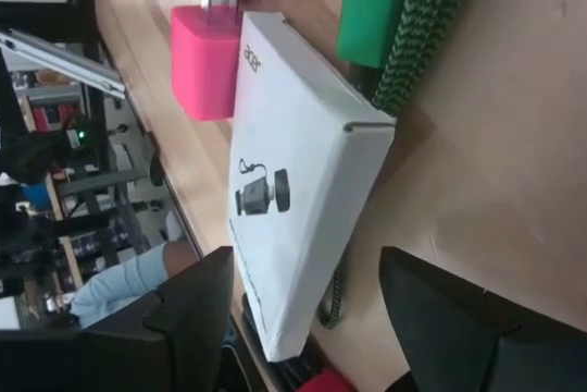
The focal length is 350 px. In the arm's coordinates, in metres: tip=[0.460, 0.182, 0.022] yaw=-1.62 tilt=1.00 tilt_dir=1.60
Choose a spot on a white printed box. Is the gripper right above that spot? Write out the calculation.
White printed box: at (295, 196)
Spot straight below the gripper: (309, 257)
Offset right in the image ≈ -0.006 m
Offset up in the image ≈ 0.019 m
Image right, in the arm's axes = (cos(yaw), sin(yaw)) = (cos(-1.62), sin(-1.62)) = (-0.049, -0.999)
Image up, in the arm's axes = (-sin(yaw), cos(yaw)) = (0.999, -0.049)
Move = offset right * image right + offset up * image up = -0.006 * (-0.049, -0.999) + 0.019 * (0.999, -0.049) = (0.019, 0.005) m
Target = tip + move = (0.460, 0.182) + (0.019, 0.005) = (0.479, 0.187) m
Distance to move = sqrt(0.019^2 + 0.005^2) = 0.01965 m
Lined up (within 0.02 m)? 0.01965 < 0.02, so yes
